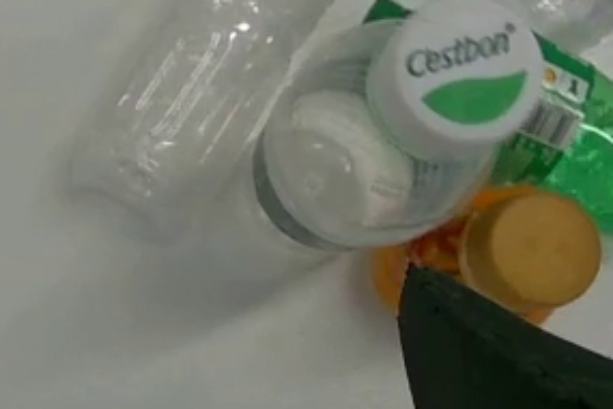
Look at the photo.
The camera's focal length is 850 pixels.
Query: Consider two claims. First: the orange bottle @ (521, 248) is farther from the lens than the green-and-white cap @ (454, 80). Second: the green-and-white cap @ (454, 80) is farther from the lens than the orange bottle @ (521, 248). Which one is wrong, the first claim or the second claim?
Result: The second claim.
Query: Trimming the image upward from its lower edge, which of the orange bottle @ (521, 248) or the green-and-white cap @ (454, 80) is the first to be trimmed off?
Result: The orange bottle.
Query: Drag the orange bottle @ (521, 248) horizontally toward the nearest side edge of the frame. Which of its sides is at the back, left or right?
Result: Left.
Query: Turn the image a quarter turn anticlockwise: which of the green-and-white cap @ (454, 80) or the orange bottle @ (521, 248) is then nearer the left-hand edge?
Result: The green-and-white cap.
